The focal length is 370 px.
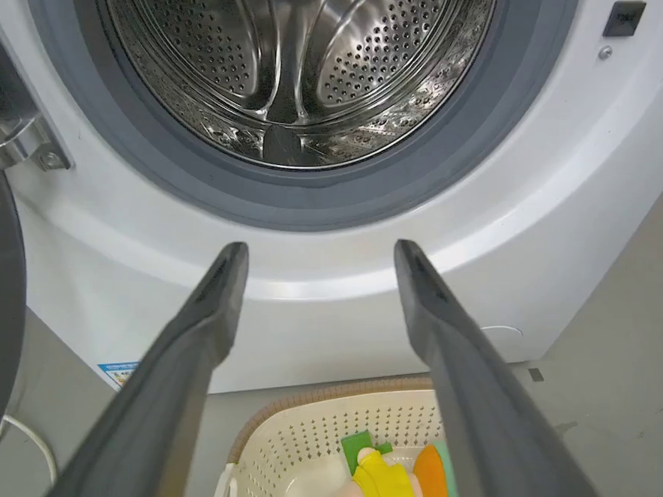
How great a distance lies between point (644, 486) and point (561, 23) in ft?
1.83

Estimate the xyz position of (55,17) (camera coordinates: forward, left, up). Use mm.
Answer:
(203, 164, 137)

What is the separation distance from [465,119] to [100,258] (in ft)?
1.11

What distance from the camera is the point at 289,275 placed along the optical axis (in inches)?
15.02

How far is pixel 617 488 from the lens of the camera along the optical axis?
1.494ft

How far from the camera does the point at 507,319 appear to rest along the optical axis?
0.45m

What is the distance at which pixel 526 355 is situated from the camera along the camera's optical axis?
52.9 cm

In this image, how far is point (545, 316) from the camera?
45.4 centimetres

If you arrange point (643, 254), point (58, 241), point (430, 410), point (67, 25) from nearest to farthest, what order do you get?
point (67, 25), point (58, 241), point (430, 410), point (643, 254)

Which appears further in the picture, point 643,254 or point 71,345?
point 643,254

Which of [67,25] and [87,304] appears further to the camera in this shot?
[87,304]

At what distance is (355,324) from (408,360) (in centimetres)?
12.9

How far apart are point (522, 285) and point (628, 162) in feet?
0.53

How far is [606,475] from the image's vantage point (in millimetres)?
465

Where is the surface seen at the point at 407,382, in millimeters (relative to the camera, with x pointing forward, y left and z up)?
(406, -81, -146)

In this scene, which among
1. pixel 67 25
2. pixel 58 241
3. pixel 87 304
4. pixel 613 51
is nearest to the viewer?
pixel 67 25

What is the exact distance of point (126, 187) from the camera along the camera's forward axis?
294mm

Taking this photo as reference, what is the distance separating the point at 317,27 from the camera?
1.846 ft

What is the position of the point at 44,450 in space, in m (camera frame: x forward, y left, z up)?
(0.511, 0.407, -0.287)

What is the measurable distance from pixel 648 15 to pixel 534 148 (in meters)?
0.11

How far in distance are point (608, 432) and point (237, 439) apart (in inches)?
19.45

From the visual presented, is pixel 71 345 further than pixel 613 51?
Yes

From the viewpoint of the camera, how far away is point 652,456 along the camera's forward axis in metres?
0.48
